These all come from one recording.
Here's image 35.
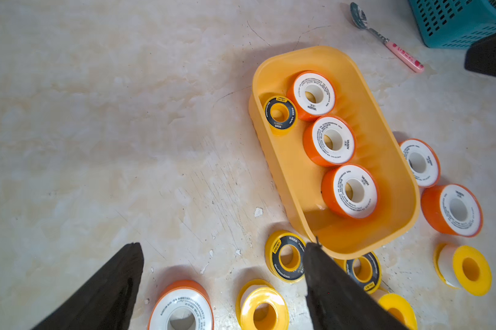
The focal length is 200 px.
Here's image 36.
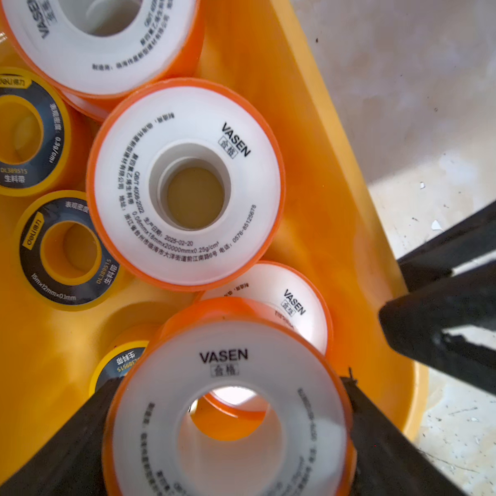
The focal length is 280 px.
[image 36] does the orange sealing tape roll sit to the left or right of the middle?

left

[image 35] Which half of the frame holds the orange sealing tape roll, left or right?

right

